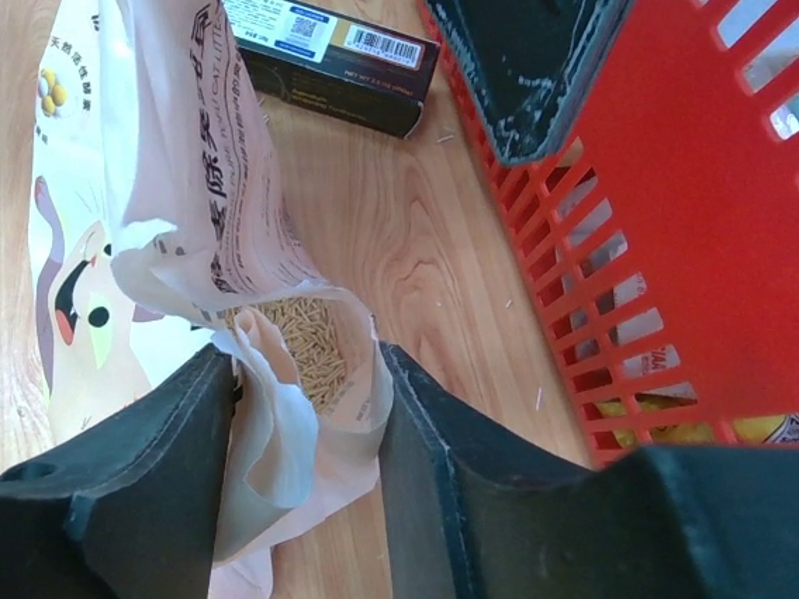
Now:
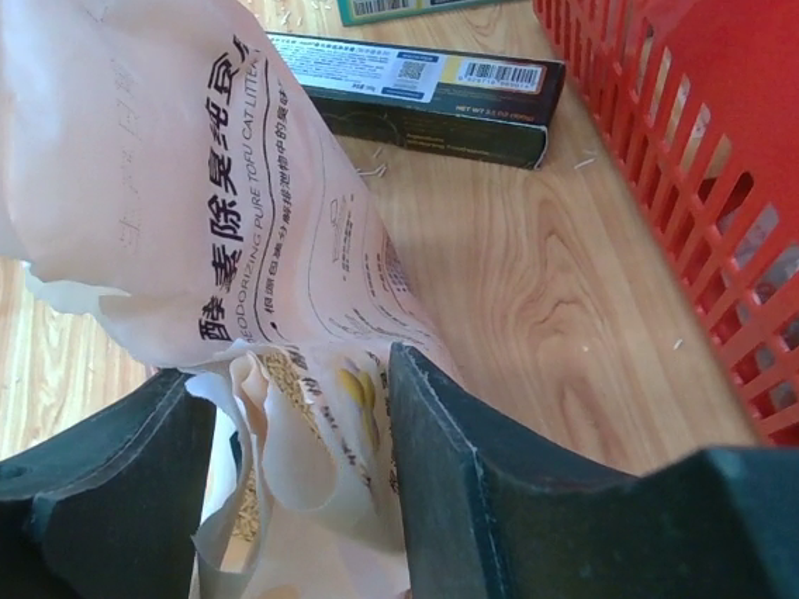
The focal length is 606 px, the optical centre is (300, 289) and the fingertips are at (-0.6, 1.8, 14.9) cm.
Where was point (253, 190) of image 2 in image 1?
[225, 147]
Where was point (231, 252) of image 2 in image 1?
[220, 208]
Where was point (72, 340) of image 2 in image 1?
out of view
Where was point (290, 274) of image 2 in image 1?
[246, 230]
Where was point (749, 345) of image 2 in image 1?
[567, 308]
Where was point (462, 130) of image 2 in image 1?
[346, 93]
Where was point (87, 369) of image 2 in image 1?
out of view
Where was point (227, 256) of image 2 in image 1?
[219, 212]
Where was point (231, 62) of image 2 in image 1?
[208, 14]
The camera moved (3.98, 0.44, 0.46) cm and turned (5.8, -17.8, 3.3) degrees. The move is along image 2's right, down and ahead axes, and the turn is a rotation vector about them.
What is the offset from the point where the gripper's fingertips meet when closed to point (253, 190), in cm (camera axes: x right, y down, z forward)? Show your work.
Same point in image 1: (225, 147)
Lens distortion: small
Corrected for the turn = (225, 147) rotated by (-5.8, 17.8, -3.3) degrees = (408, 209)
Disparity in x = 408 - 253 = 155 px
Pixels from centre = 408 - 300 = 108 px
Depth = (focal length × move right - pixels from centre × move ahead) / disparity = (606 × 3.98 - 108 × 0.46) / 155 = (2411.88 - 49.68) / 155 = 2362.2 / 155 = 15.2 cm
Right of the camera = (x - centre x) × depth / focal length = (253 - 300) × 15.2 / 606 = -1.2 cm
Down from the camera = (y - centre y) × depth / focal length = (190 - 289) × 15.2 / 606 = -2.5 cm
Offset = (right, down, depth) - fingertips = (-1.2, -2.5, 15.2) - (-0.6, 1.8, 14.9) = (-0.6, -4.3, 0.3) cm
Between the fingers? no
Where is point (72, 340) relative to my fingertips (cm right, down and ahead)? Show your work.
Same point in image 1: out of view, so can't triangulate
Estimated depth ≈ 36.1 cm
Right of the camera = (x - centre x) × depth / focal length = (72 - 300) × 36.1 / 606 = -13.6 cm
Down from the camera = (y - centre y) × depth / focal length = (340 - 289) × 36.1 / 606 = 3.0 cm
Offset = (right, down, depth) - fingertips = (-13.6, 3.0, 36.1) - (-0.6, 1.8, 14.9) = (-13.0, 1.2, 21.2) cm
Between the fingers? no
